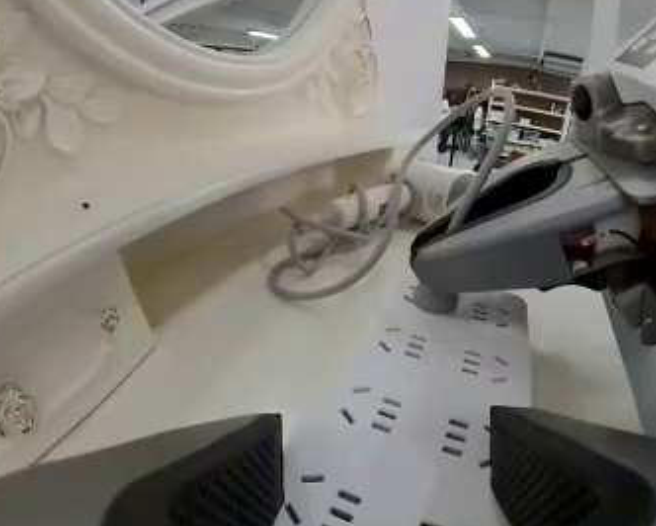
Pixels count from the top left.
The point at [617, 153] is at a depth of 8.2 cm.
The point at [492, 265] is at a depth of 11.8 cm.
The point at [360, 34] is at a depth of 43.7 cm.
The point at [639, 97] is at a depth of 7.1 cm.
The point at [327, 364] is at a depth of 16.7 cm.
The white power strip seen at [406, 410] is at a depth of 10.0 cm.
